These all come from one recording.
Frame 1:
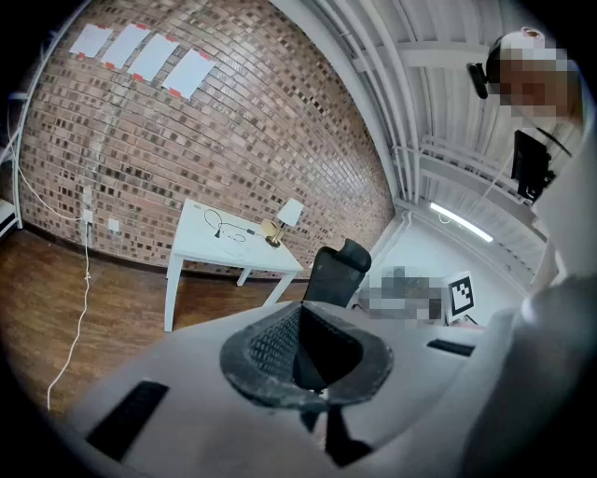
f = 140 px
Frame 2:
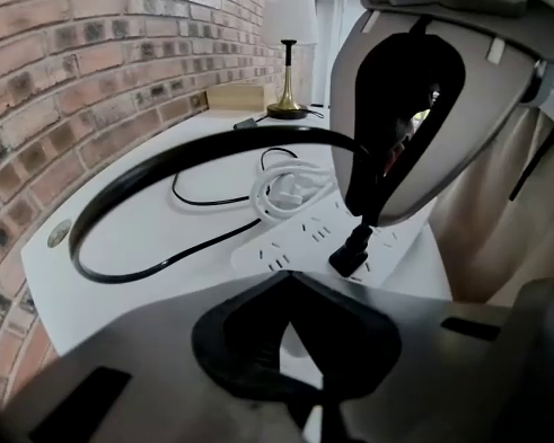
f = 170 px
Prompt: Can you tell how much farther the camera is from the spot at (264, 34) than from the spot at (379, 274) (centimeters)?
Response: Approximately 14.8 cm

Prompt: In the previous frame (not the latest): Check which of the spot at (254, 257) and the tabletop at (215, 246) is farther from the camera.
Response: The spot at (254, 257)

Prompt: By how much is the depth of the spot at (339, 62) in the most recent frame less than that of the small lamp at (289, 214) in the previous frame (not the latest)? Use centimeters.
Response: 91.8 cm

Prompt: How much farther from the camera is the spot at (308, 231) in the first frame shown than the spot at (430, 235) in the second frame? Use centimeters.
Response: 160.9 cm

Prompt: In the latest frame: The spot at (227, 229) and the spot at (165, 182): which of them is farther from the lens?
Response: The spot at (165, 182)

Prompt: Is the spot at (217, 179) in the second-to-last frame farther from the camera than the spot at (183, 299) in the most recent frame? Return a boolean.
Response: True

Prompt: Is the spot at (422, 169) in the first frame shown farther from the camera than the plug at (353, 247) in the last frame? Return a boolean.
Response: True

